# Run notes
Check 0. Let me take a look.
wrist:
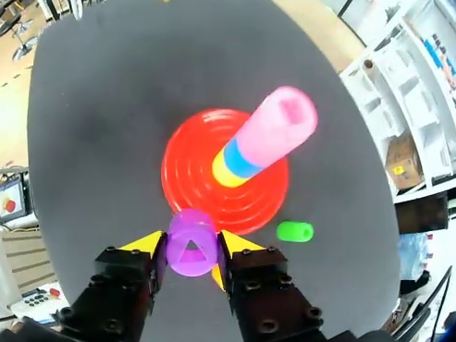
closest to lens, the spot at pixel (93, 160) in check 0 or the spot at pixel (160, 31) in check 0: the spot at pixel (93, 160) in check 0
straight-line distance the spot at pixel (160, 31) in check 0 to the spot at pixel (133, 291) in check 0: 411 millimeters
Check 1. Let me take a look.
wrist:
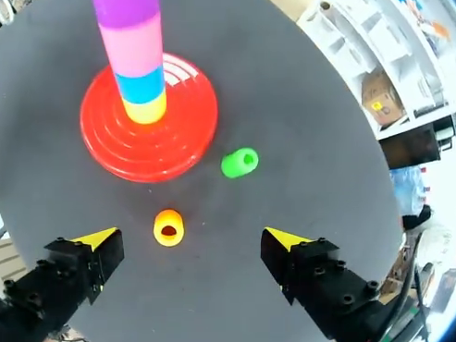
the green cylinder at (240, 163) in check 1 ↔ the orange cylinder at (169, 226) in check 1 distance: 90 millimeters
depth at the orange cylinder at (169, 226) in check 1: 172 millimeters
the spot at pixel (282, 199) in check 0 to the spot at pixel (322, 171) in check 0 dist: 108 millimeters
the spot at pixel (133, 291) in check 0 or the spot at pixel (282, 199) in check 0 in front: the spot at pixel (133, 291) in check 0
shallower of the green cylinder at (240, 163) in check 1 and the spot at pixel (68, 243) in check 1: the spot at pixel (68, 243) in check 1
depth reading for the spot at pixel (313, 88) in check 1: 296 millimeters
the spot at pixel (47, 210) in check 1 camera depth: 167 millimeters
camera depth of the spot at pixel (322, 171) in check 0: 307 millimeters
